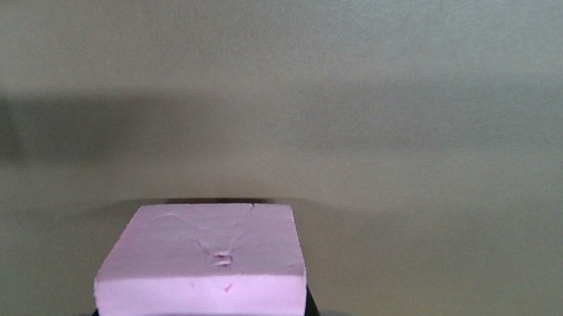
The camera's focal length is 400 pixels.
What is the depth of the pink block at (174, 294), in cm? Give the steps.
Real size ~ 6.1 cm
Edge pixels: (95, 294), (305, 294)
Size in pixels = 305 - 95 = 210 px
Depth = focal length * real size / size in pixels = 400 * 6.1 / 210 = 11.6 cm
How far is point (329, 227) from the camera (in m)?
0.188
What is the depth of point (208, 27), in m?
0.166
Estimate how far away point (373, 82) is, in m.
0.170
